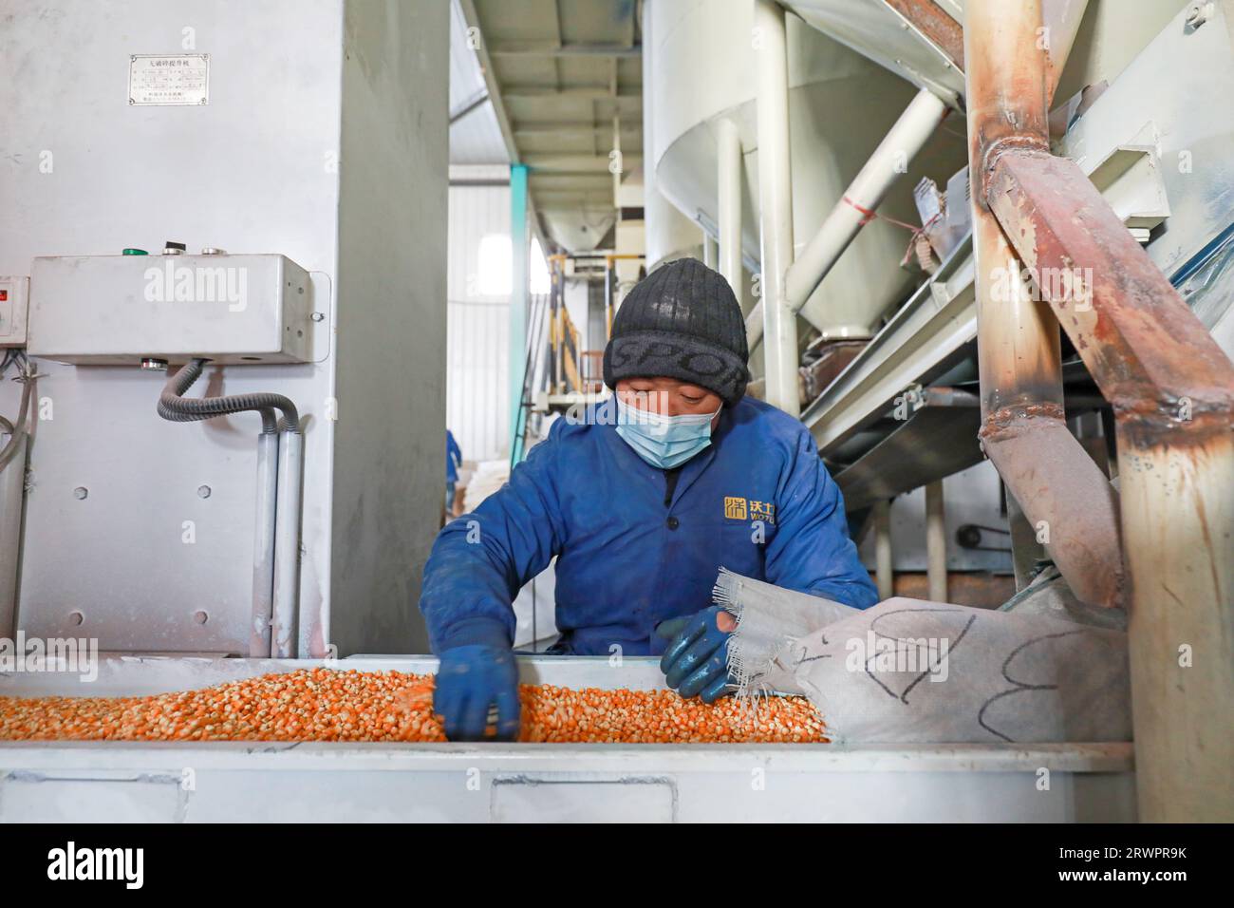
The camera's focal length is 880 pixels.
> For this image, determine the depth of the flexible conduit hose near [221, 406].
approx. 1.519 metres
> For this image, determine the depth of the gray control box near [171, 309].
approx. 1.535 metres
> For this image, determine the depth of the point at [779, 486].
approx. 1.764 metres
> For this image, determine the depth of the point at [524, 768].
approx. 0.973 metres
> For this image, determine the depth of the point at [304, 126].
approx. 1.725 metres
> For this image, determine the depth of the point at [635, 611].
approx. 1.721 metres
